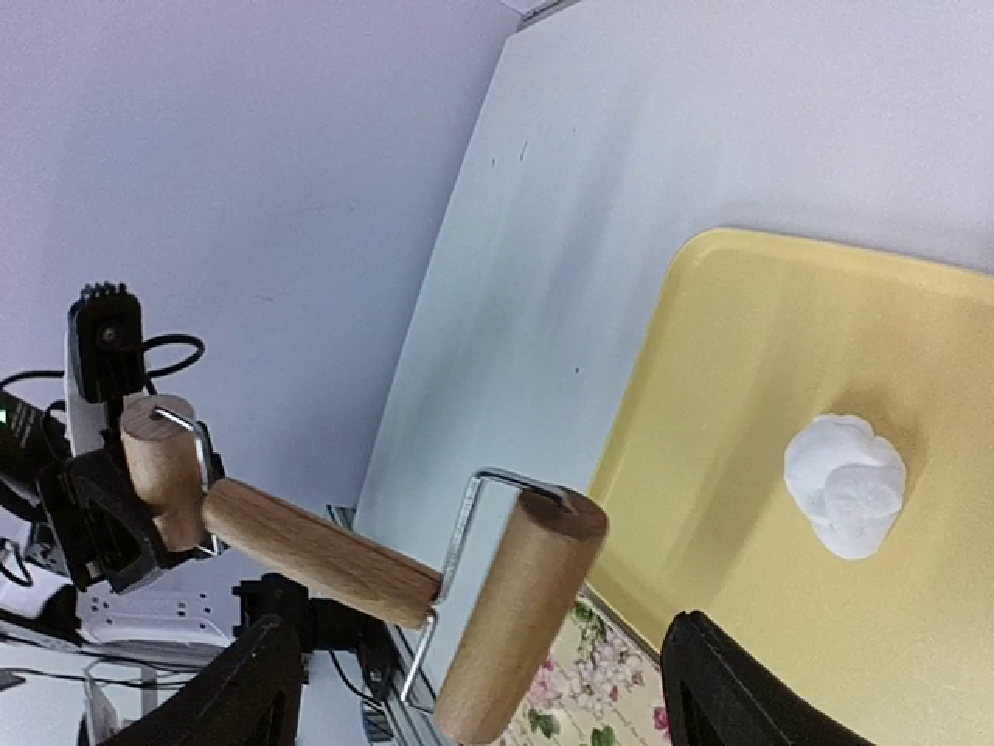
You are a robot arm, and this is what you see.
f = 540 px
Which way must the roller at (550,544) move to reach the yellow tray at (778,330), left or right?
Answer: Right.
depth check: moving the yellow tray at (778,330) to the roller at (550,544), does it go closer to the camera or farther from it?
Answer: Closer.
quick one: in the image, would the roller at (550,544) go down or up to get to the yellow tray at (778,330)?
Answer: Up.
